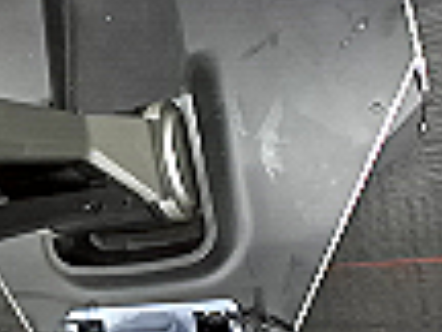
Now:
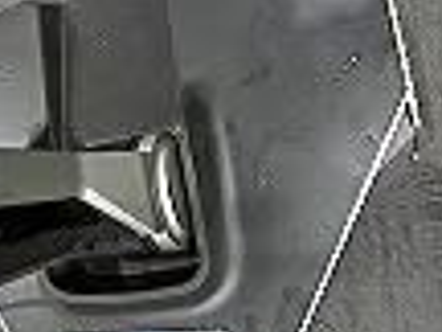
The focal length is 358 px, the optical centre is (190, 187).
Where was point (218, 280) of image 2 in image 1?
[225, 252]
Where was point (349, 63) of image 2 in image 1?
[357, 30]
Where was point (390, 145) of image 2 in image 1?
[398, 111]
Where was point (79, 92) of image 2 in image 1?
[84, 67]
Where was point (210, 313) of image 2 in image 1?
[217, 284]
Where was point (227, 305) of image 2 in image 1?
[234, 276]
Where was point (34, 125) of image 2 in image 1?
[39, 100]
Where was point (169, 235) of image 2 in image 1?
[177, 205]
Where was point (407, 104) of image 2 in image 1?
[415, 70]
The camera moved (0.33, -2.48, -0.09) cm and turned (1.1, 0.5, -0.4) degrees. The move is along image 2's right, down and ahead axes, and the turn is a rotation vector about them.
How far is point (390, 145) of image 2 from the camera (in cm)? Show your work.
Same point in image 1: (398, 111)
Lens distortion: small
With the camera's turn undone = (398, 111) rotated by (-1.1, -0.5, 0.4) degrees = (394, 120)
Shift in y = 120 - 145 = -25 px
Pixels from centre = 120 - 187 = -67 px
Depth = (focal length * move down - pixels from centre * move ahead) / shift = (358 * (-2.48) - (-67) * (-0.09)) / (-25) = (-887.84 - 6.03) / (-25) = -893.87 / (-25) = 35.8 cm
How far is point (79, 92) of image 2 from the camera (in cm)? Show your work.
Same point in image 1: (84, 67)
Lens distortion: small
With the camera's turn undone = (84, 67) rotated by (-1.1, -0.5, 0.4) degrees = (82, 74)
Shift in y = 74 - 92 = -18 px
Pixels from centre = 74 - 187 = -113 px
Depth = (focal length * move down - pixels from centre * move ahead) / shift = (358 * (-2.48) - (-113) * (-0.09)) / (-18) = (-887.84 - 10.17) / (-18) = -898.01 / (-18) = 49.9 cm
